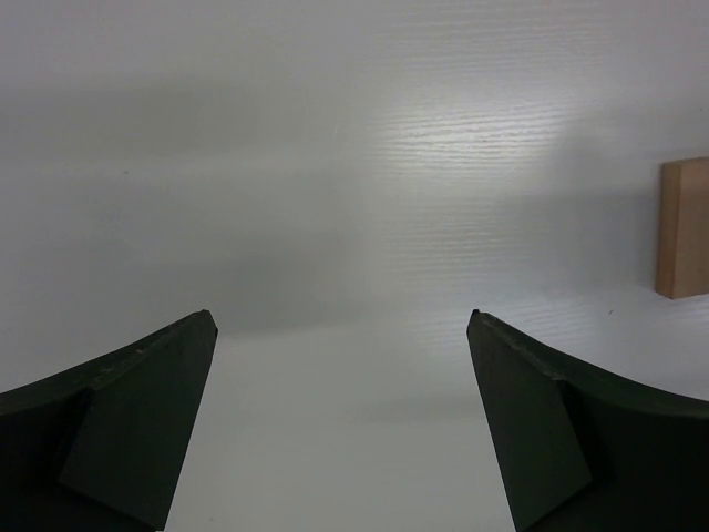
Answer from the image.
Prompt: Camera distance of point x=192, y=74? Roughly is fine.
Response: 237 mm.

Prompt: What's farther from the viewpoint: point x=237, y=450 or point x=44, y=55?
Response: Point x=237, y=450.

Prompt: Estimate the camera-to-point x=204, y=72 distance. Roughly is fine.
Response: 237 mm.

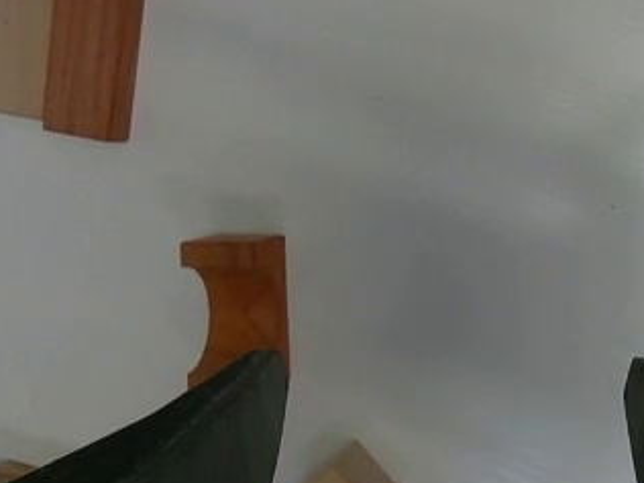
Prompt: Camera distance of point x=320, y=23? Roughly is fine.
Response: 311 mm.

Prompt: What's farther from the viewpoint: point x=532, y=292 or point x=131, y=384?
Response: Point x=131, y=384.

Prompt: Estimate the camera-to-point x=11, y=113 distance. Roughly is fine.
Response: 345 mm.

